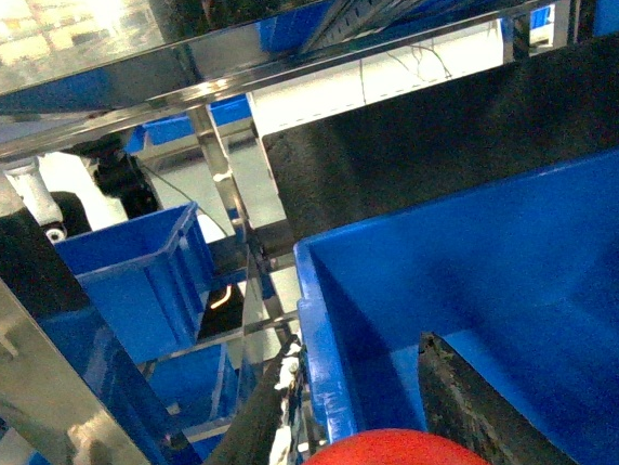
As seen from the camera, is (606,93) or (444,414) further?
(606,93)

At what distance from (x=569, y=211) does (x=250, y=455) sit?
49.2cm

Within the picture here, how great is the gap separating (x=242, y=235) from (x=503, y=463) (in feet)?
3.008

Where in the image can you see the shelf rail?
(129,115)

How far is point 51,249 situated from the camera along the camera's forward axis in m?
0.201

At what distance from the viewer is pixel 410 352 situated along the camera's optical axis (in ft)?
1.623

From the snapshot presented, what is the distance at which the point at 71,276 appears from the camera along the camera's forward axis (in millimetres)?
204

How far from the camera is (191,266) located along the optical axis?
2.573 ft

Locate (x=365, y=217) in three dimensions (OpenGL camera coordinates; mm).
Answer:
(59, 16, -460)

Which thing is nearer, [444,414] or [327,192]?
[444,414]

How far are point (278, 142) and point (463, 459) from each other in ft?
1.254

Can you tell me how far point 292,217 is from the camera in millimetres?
452

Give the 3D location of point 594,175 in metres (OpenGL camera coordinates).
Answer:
(0.297, 0.060, -0.445)

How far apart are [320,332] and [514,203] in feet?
0.881

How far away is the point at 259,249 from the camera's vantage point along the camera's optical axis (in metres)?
0.995

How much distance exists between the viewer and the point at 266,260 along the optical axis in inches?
39.61

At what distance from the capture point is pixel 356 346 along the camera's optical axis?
492 millimetres

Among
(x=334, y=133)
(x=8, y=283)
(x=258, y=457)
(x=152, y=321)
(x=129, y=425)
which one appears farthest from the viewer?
(x=152, y=321)
